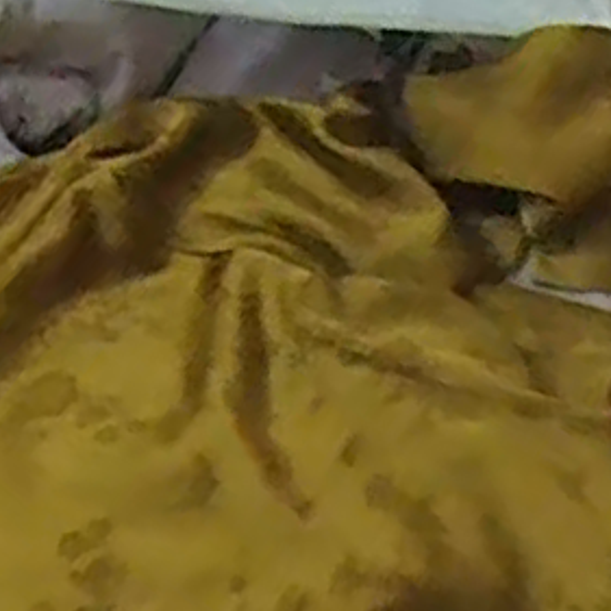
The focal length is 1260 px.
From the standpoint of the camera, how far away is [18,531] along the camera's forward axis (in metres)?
0.572

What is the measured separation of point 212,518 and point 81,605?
0.224 feet

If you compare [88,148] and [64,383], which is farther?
[88,148]

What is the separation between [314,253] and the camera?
65.8cm

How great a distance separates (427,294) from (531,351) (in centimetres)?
5.9

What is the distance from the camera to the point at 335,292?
645mm

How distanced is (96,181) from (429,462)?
0.234 metres

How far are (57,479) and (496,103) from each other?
297mm

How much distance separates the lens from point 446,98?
680 millimetres

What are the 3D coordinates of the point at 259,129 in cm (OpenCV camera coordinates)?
(-2.8, -10.7, 75.5)

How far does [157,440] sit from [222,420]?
0.106 feet

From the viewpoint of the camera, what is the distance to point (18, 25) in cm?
68.2

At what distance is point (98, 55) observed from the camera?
0.713 meters

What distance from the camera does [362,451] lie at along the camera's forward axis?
2.011 feet

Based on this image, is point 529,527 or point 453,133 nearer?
point 529,527

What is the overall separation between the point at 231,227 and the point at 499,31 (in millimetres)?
187

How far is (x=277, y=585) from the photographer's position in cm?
55.9

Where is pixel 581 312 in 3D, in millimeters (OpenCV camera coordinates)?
(142, 3, 655)

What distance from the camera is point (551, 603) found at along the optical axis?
581 mm

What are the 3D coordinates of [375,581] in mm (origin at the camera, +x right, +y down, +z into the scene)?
(30, 120, 568)
